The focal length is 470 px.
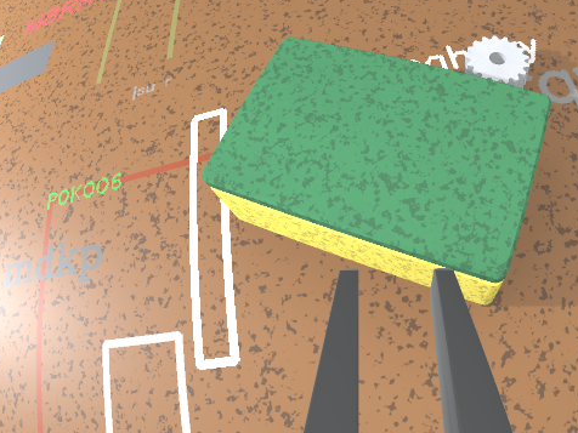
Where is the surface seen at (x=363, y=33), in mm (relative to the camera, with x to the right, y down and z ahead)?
(34, -87, 209)

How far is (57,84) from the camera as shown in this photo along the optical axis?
26.2cm

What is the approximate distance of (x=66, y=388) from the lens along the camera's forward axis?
0.582 feet

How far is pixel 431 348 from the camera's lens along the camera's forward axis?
146 mm

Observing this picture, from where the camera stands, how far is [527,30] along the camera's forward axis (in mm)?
185

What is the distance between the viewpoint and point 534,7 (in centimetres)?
19.0

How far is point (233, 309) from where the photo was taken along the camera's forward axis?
0.17 meters

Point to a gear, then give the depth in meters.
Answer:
[498,55], 0.172 meters

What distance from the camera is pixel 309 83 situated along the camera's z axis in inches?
6.27

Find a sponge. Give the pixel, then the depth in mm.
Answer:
(385, 161), 138 mm

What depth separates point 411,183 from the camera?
0.437ft

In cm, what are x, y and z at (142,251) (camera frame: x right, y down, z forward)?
(-6.2, 1.5, 19.3)
